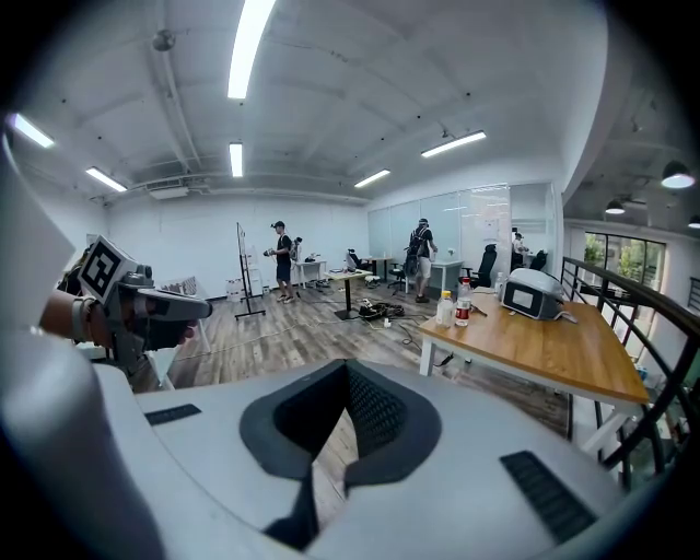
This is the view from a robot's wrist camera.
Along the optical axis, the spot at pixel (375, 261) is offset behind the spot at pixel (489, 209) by 2.55 m.
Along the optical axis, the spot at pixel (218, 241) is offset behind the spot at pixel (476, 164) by 1.04 m.
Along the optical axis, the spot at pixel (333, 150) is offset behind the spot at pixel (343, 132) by 0.72 m.
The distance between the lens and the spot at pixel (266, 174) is 3.61 m.
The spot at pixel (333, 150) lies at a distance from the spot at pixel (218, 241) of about 3.97 m.
